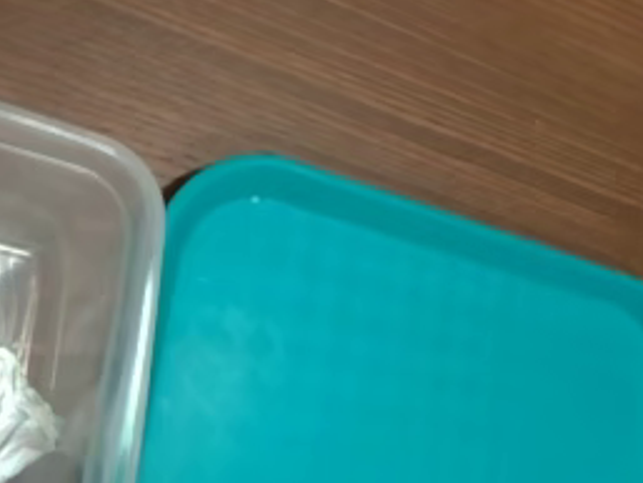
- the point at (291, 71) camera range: 36.4 centimetres
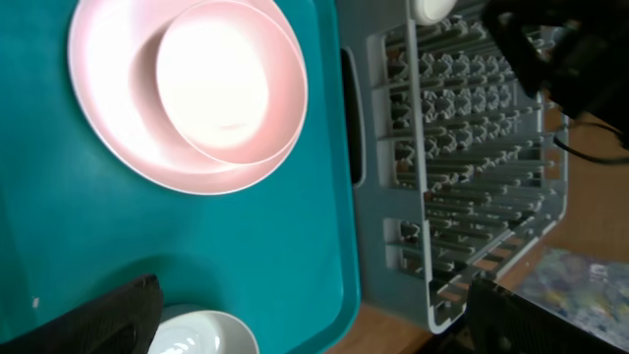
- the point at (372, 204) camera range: 35.5 centimetres
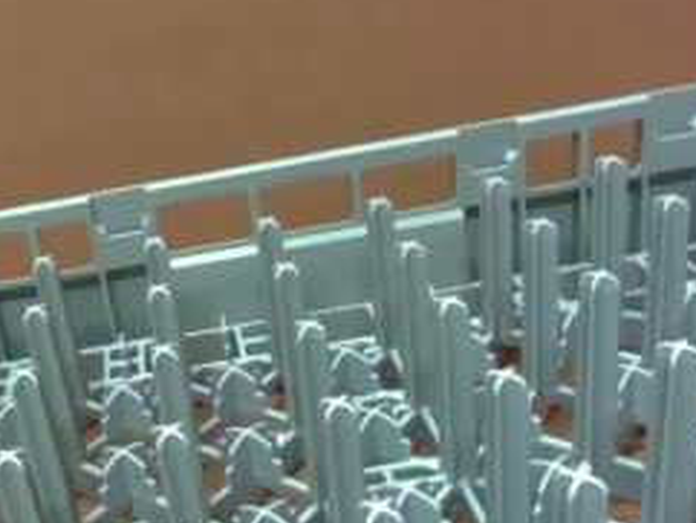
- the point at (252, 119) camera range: 59.8 centimetres
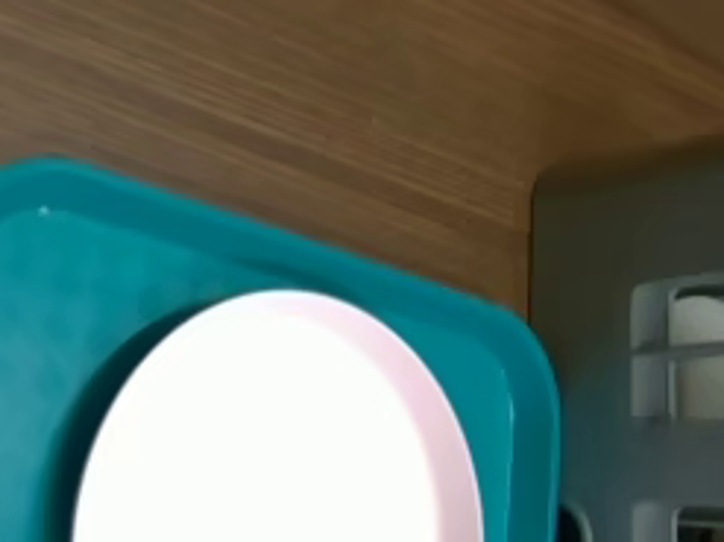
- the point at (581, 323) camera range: 47.2 centimetres
